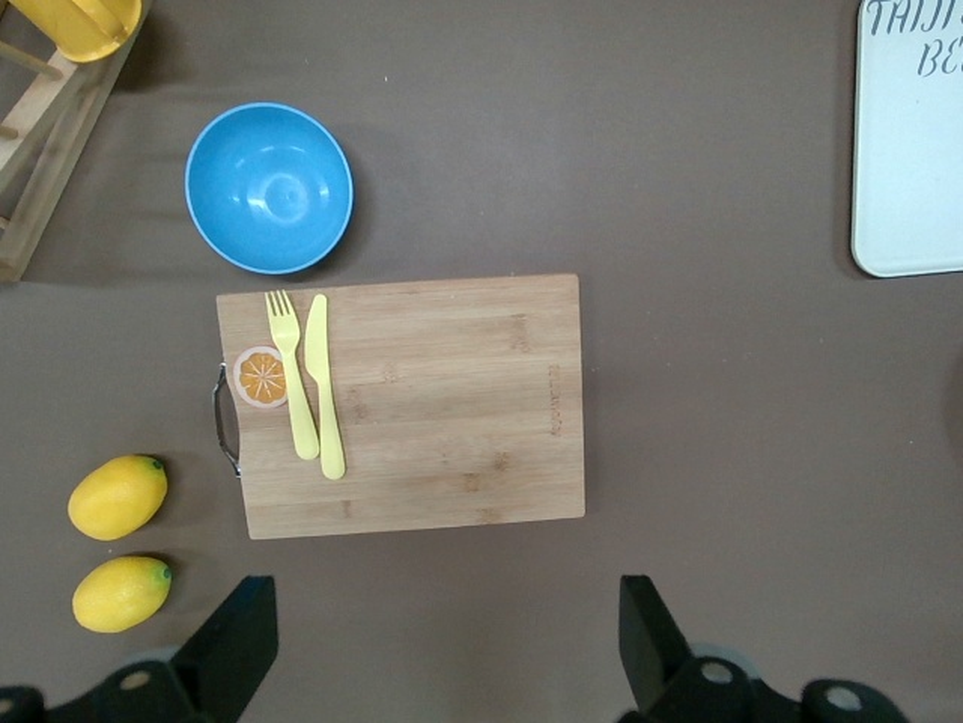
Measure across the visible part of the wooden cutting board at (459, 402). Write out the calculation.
Physical size ~ 32.0 cm
Endpoints: (239, 416), (581, 395)
Size in the image = sqrt((581 - 239)**2 + (416 - 395)**2) = 343 px
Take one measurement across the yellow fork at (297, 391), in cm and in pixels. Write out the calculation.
Physical size ~ 15.6 cm
Endpoints: (277, 292), (311, 458)
Size in the image = sqrt((311 - 277)**2 + (458 - 292)**2) = 169 px
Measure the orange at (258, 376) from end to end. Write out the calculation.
Physical size ~ 5.7 cm
Endpoints: (253, 347), (264, 408)
Size in the image = sqrt((264 - 253)**2 + (408 - 347)**2) = 62 px
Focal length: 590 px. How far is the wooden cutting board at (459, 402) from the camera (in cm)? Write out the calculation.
Depth = focal length * physical size / size in the image = 590 * 32.0 / 343 = 55.0 cm
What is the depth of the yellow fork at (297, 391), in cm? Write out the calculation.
Depth = focal length * physical size / size in the image = 590 * 15.6 / 169 = 54.5 cm
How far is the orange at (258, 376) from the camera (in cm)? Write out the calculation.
Depth = focal length * physical size / size in the image = 590 * 5.7 / 62 = 54.2 cm
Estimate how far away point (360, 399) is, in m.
0.541
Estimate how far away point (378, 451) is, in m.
0.551
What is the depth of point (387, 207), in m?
0.529
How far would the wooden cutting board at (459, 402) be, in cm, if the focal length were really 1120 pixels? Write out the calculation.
Depth = focal length * physical size / size in the image = 1120 * 32.0 / 343 = 104.5 cm
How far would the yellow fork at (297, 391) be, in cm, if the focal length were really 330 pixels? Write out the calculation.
Depth = focal length * physical size / size in the image = 330 * 15.6 / 169 = 30.5 cm
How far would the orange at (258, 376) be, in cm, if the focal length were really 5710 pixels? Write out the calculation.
Depth = focal length * physical size / size in the image = 5710 * 5.7 / 62 = 525.0 cm
